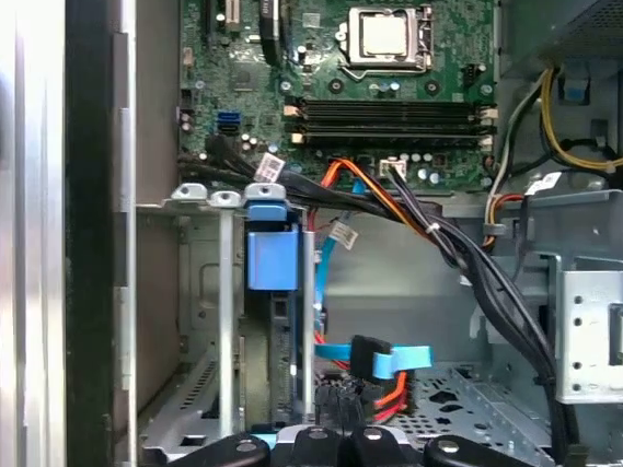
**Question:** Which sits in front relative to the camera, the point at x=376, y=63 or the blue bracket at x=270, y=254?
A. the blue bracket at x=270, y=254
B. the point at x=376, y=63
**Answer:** A

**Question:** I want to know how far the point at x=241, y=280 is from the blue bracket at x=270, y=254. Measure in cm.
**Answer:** 2.1cm

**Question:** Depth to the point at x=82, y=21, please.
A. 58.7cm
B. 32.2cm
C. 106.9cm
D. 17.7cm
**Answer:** D

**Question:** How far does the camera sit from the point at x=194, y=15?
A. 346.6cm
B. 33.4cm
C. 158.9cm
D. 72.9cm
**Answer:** B

